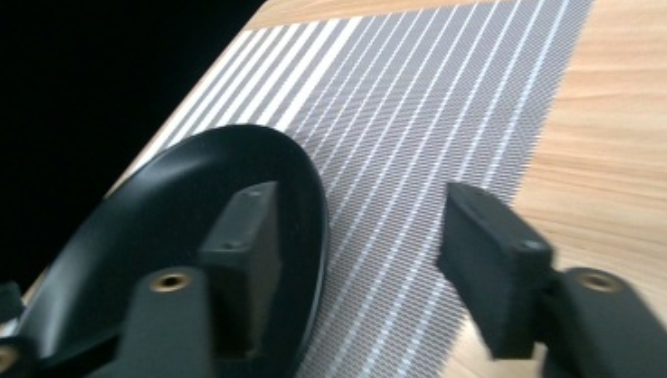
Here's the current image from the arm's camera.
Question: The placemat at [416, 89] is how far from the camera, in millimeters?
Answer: approximately 223 millimeters

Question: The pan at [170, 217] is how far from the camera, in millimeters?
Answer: approximately 251 millimeters

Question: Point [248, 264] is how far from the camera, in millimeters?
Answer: approximately 73 millimeters

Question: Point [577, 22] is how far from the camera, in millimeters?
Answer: approximately 197 millimeters

